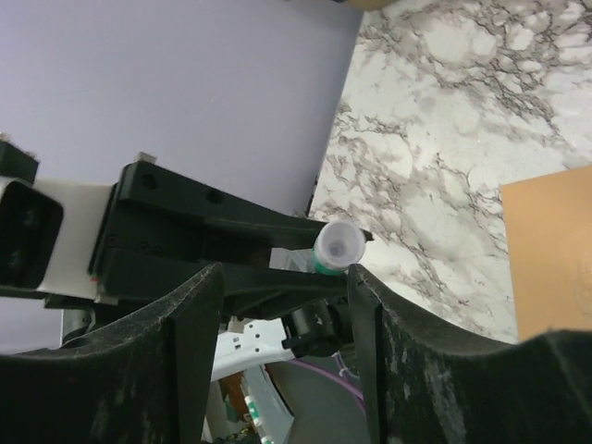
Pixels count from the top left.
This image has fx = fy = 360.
The spot at pixel <136, 388> — depth, in cm? Approximately 7.1 cm
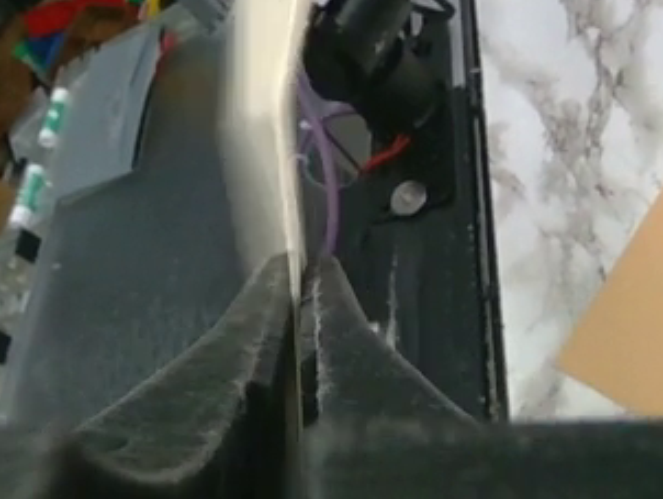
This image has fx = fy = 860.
The spot at pixel <519, 267> — depth, in cm? Approximately 55.3 cm
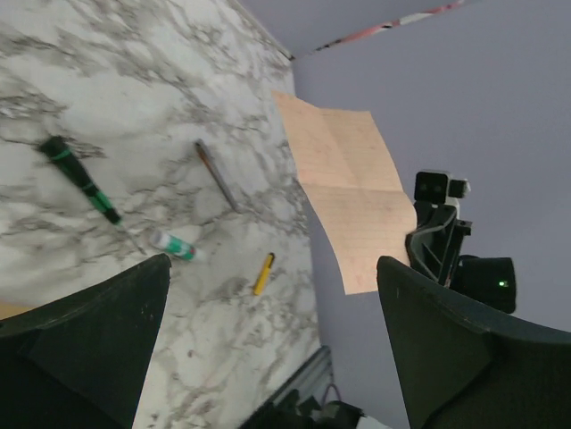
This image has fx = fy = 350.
The spot at pixel <532, 128> — depth, in cm? Approximately 68.9 cm
